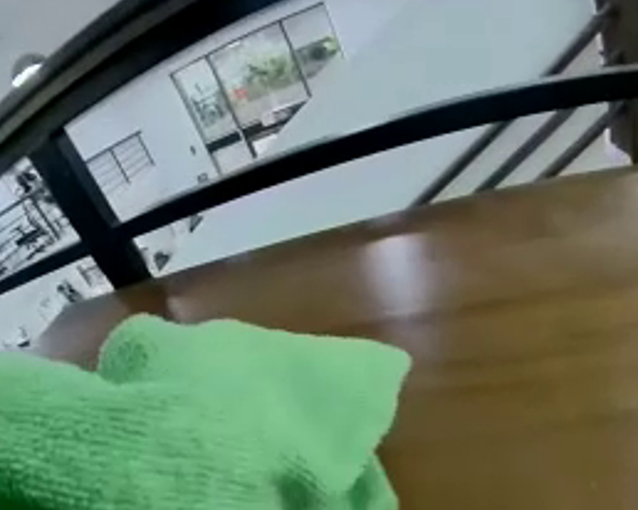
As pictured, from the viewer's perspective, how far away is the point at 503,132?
1.724 metres

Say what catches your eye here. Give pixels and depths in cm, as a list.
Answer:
- cloth (159, 451): 5.3 cm

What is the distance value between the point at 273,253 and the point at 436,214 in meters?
0.151

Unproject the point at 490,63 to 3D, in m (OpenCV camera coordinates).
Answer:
(0.767, -0.837, 1.625)

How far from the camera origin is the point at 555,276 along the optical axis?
0.748ft

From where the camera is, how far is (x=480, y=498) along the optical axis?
12.7 cm

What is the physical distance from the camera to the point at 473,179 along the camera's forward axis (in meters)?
1.809

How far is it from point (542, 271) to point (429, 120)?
8.80 inches

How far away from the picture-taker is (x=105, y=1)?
13.441ft

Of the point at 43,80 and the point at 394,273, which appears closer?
the point at 394,273

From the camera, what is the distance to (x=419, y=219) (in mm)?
338

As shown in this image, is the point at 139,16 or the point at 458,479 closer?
the point at 458,479

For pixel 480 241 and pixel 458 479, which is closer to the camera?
pixel 458 479

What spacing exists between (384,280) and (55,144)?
0.444 meters

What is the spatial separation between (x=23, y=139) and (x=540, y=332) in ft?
1.874

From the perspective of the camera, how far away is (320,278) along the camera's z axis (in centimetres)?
30.0

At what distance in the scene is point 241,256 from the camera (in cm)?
38.5

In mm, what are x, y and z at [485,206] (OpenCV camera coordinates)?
(140, -43, 325)
